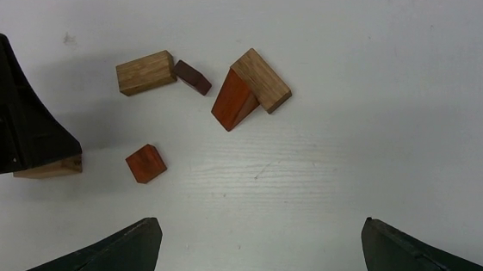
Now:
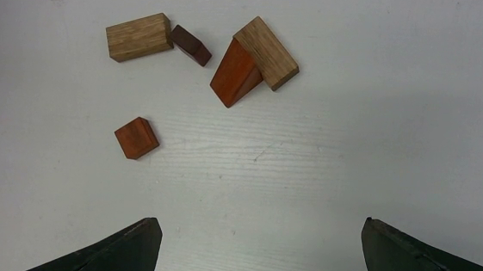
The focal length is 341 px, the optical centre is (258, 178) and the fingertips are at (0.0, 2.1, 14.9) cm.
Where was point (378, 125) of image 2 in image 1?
[367, 139]
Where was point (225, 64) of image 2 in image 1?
[224, 93]
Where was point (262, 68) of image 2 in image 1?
[257, 94]
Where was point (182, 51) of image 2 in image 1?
[184, 82]
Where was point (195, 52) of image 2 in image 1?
[196, 83]
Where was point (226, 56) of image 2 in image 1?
[225, 85]
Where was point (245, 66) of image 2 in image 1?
[242, 93]
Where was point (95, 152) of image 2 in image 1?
[108, 179]
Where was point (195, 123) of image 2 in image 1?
[199, 147]
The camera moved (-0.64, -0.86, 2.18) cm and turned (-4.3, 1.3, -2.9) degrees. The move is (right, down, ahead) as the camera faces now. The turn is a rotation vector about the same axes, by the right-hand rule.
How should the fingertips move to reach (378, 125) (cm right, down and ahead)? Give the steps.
In image 1: (367, 139)
Lens distortion: small
Without the rotation = (367, 139) rotated by (4.3, -1.3, 2.9) degrees = (362, 119)
Disparity in x = 362 − 378 = -16 px
Pixels from centre = 362 − 258 = 104 px
Depth = (focal length × move right − pixels from centre × move ahead) / disparity = (341 × (-0.64) − 104 × 2.18) / (-16) = (-218.24 − 226.72) / (-16) = -444.96 / (-16) = 27.8 cm
Right of the camera = (x − centre x) × depth / focal length = (378 − 258) × 27.8 / 341 = 9.8 cm
Down from the camera = (y − centre y) × depth / focal length = (125 − 178) × 27.8 / 341 = -4.3 cm
Offset = (right, down, depth) − fingertips = (9.8, -4.3, 27.8) − (0.0, 2.1, 14.9) = (9.8, -6.4, 12.9) cm
Between the fingers? no
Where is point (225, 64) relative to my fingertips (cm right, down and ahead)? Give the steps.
In image 1: (224, 93)
Lens distortion: small
Without the rotation = (224, 93) rotated by (4.3, -1.3, 2.9) degrees = (220, 63)
Disparity in x = 220 − 225 = -5 px, too small to triangulate
Depth by eye ≈ 28.6 cm
Right of the camera = (x − centre x) × depth / focal length = (225 − 258) × 28.6 / 341 = -2.8 cm
Down from the camera = (y − centre y) × depth / focal length = (64 − 178) × 28.6 / 341 = -9.6 cm
Offset = (right, down, depth) − fingertips = (-2.8, -9.6, 28.6) − (0.0, 2.1, 14.9) = (-2.8, -11.7, 13.7) cm
Between the fingers? no
